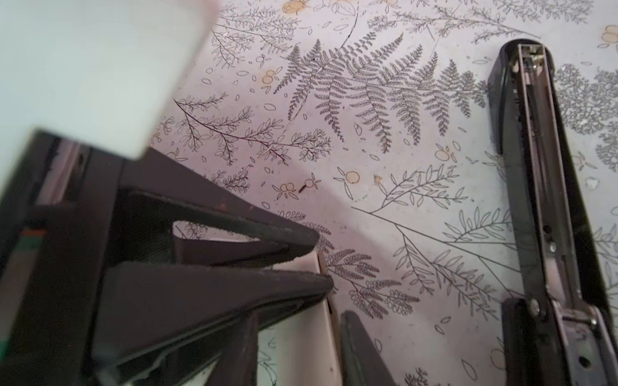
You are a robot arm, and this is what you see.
d_depth(the small cream stapler located at (309, 356), the spot at pixel (26, 246)) (cm): 5
farthest of the spot at pixel (282, 213) and the spot at pixel (570, 342): spot at pixel (282, 213)
larger camera distance the spot at pixel (374, 356) or the spot at pixel (319, 212): spot at pixel (319, 212)
the spot at pixel (45, 306) range from camera (cm): 7
the spot at pixel (355, 378) distance from viewpoint (cm): 8
